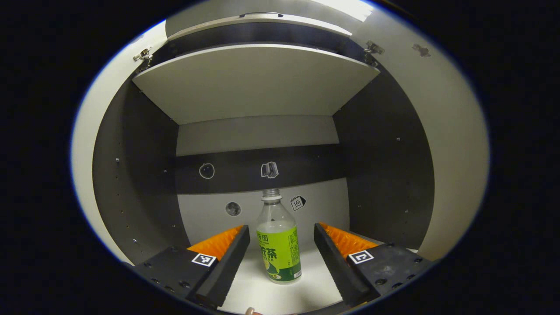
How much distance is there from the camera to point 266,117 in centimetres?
38.8

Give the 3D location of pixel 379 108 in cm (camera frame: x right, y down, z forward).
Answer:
(21.5, -12.5, 22.5)

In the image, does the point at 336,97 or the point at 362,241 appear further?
the point at 336,97

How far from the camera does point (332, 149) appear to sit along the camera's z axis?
1.295 feet

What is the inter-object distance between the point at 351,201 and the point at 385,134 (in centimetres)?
24.5

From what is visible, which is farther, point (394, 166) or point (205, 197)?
point (205, 197)

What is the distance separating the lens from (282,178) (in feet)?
1.17

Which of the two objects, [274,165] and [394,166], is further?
[274,165]

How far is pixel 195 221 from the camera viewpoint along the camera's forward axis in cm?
29.9

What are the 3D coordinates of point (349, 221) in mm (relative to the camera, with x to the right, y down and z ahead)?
(221, 224, 365)

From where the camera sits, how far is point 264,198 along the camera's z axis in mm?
190

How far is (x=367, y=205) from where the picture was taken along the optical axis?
0.29 m

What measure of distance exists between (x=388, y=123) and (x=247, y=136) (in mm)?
343

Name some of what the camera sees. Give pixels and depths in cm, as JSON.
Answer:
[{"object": "bottle", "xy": [278, 245], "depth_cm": 16.5}]

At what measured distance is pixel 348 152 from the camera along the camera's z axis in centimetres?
36.8

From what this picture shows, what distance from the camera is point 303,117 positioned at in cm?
40.7

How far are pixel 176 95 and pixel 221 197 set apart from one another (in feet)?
0.99

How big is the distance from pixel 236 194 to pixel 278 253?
0.21m
